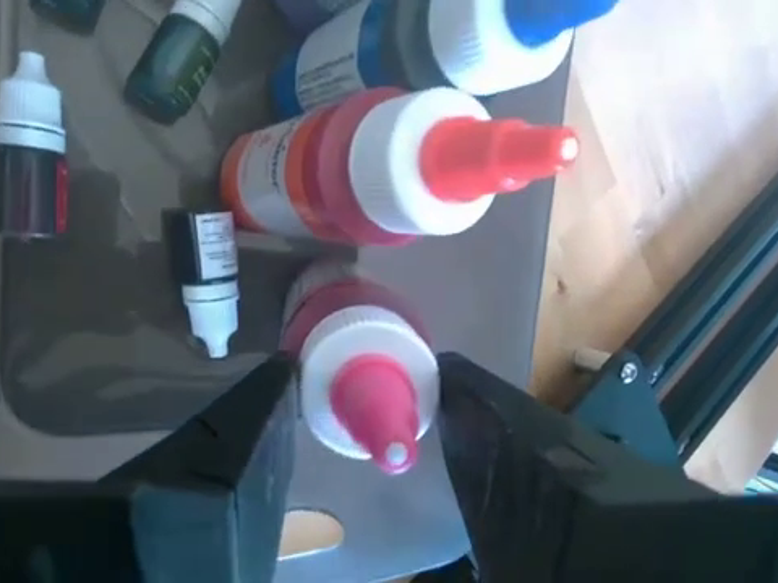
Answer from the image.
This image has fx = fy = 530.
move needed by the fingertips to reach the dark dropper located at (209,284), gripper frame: Left by 43 mm, up by 0 mm, forward by 56 mm.
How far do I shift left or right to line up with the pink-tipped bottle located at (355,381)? Left by 3 mm.
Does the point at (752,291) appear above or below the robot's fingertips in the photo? Above.
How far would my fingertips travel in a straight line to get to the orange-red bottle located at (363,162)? 43 mm.
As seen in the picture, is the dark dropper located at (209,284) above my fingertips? Yes.
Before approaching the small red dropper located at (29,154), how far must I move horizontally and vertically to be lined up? Left by 85 mm, up by 40 mm.
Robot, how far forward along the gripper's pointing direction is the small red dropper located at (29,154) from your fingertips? 45 mm.
